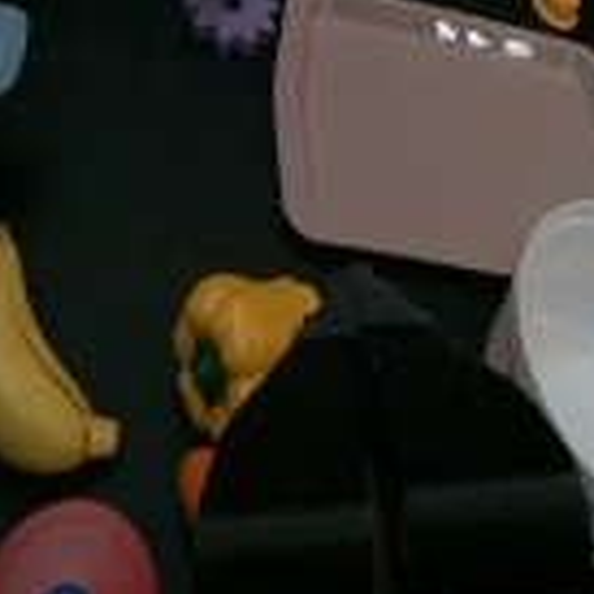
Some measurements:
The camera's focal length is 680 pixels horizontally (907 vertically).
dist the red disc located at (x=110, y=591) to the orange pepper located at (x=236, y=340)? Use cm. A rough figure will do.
8 cm
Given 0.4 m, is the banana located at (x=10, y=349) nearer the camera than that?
yes
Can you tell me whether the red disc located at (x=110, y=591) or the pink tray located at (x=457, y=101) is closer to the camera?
the red disc
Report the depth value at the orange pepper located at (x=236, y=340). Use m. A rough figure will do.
0.27 m
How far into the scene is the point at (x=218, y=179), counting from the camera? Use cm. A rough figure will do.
35 cm
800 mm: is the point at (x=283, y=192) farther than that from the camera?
no
